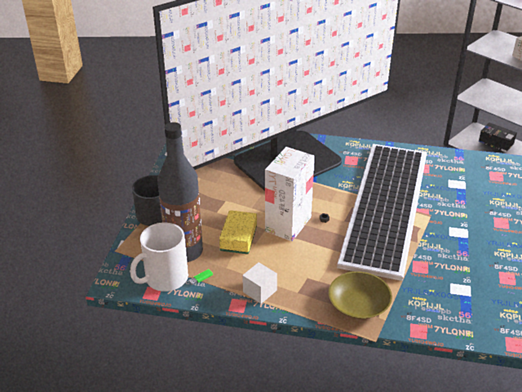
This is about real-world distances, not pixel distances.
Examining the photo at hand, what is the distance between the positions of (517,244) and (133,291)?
31.04 inches

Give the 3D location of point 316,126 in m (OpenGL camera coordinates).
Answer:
(0.242, 0.298, -3.091)

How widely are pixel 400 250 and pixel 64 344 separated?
118.9cm

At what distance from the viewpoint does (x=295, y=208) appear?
1.442m

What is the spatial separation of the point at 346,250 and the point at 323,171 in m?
0.280

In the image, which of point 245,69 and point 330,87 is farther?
point 330,87

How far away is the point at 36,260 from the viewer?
245.1 centimetres

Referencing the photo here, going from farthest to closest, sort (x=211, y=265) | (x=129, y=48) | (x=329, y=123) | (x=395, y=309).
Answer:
(x=129, y=48), (x=329, y=123), (x=211, y=265), (x=395, y=309)

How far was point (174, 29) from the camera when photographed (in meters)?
1.316

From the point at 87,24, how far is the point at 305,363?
2.371 m

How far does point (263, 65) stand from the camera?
1.491 metres

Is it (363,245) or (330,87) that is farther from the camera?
(330,87)

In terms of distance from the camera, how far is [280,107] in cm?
158.7

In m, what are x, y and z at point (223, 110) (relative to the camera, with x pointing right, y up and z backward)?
(-0.078, 0.178, -1.492)

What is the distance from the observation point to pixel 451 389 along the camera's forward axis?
203.3cm

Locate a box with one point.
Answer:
[289,193]

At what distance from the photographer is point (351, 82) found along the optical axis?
1.683 meters

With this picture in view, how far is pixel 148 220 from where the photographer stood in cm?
151.5

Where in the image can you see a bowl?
[360,295]
